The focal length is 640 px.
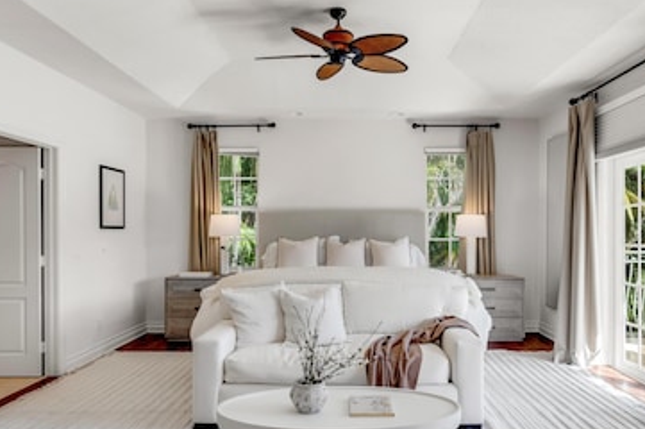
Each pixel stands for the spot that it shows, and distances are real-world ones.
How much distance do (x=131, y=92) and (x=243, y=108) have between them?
1282mm

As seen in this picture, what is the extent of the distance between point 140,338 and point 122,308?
53 cm

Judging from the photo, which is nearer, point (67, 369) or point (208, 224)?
point (67, 369)

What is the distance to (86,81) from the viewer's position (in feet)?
18.3

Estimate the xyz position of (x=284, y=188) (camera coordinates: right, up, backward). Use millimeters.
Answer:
(-425, 297, -7396)

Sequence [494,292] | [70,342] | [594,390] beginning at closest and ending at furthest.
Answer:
[594,390]
[70,342]
[494,292]

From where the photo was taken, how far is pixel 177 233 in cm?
748

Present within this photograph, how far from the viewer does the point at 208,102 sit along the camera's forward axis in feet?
22.4

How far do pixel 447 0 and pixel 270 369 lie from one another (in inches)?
111

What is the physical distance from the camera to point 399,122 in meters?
7.39

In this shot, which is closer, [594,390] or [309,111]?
[594,390]

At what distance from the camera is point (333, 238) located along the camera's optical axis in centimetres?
699

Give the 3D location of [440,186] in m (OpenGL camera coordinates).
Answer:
(1.38, 0.32, -7.38)

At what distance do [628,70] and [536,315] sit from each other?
3380 mm

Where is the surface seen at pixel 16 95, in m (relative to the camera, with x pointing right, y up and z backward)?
(-2.16, 0.84, -4.64)

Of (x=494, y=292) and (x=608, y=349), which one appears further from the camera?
(x=494, y=292)

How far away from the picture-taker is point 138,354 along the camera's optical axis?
6.13 meters

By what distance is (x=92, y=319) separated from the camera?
5.97m

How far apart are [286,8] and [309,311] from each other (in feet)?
7.12

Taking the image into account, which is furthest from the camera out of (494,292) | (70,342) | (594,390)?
(494,292)

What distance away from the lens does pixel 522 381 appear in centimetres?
489

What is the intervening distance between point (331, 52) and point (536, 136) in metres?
3.84

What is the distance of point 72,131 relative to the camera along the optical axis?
5.55m
